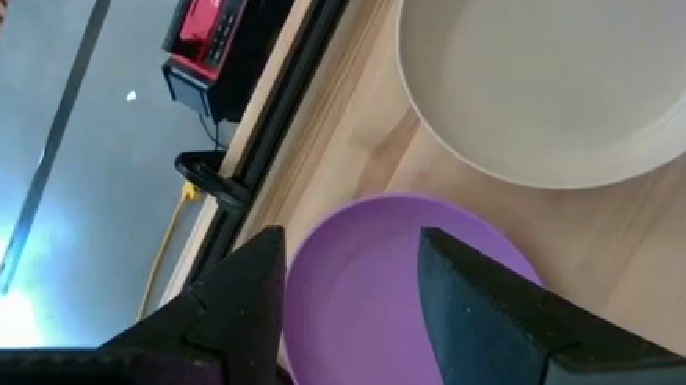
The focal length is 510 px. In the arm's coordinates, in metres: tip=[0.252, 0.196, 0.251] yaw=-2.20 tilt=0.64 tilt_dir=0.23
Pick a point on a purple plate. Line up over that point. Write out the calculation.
Purple plate: pixel (362, 362)
Where the gripper would land: (522, 208)
Offset right in the image ≈ -0.114 m
Offset up in the image ≈ -0.117 m
Image right, in the arm's axes = (cos(yaw), sin(yaw)) = (cos(-2.20), sin(-2.20)) = (-0.589, -0.808)
Image up, in the arm's axes = (-sin(yaw), cos(yaw)) = (0.808, -0.589)
Move = offset right × image right + offset up × image up = -0.114 × (-0.589, -0.808) + (-0.117) × (0.808, -0.589) = (-0.027, 0.161) m
Goal = tip + move = (0.252, 0.196) + (-0.027, 0.161) = (0.225, 0.357) m
Length of the move = √((-0.027)² + 0.161²) = 0.163 m
Lined up to begin with (within 0.02 m)? 0.163 ≥ 0.02, so no
